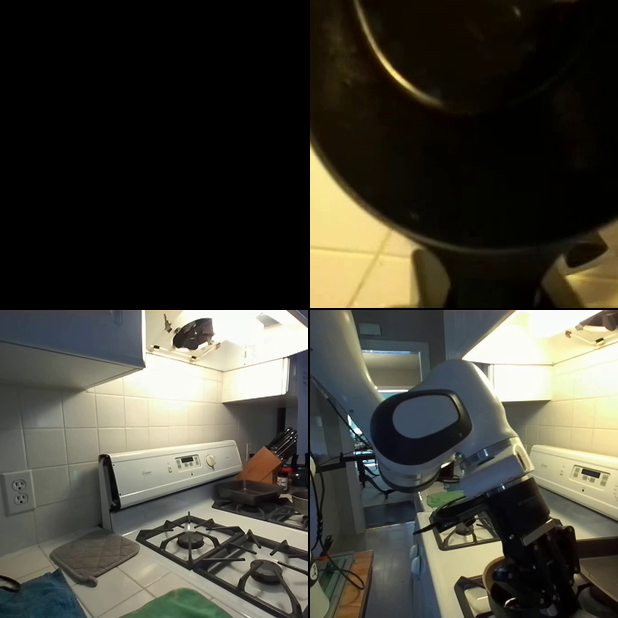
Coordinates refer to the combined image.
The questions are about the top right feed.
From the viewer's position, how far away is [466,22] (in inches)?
6.52

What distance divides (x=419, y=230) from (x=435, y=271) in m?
0.014

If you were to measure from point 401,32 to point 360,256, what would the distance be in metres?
0.269

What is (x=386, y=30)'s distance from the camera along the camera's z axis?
0.160 meters

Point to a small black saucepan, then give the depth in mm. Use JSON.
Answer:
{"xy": [534, 51], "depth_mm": 172}

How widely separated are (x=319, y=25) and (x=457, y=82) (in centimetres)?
4.2

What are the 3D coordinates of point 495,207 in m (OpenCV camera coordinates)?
(0.007, 0.012, 0.151)

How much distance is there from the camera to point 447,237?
0.465 ft

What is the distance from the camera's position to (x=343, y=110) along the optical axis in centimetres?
14.5

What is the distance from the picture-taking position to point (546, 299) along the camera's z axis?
14.6cm

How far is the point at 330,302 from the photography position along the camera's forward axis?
439mm

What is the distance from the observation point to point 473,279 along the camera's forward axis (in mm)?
146

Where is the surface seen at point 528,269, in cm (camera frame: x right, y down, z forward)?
(1.4, 2.5, 14.8)

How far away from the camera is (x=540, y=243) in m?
0.143
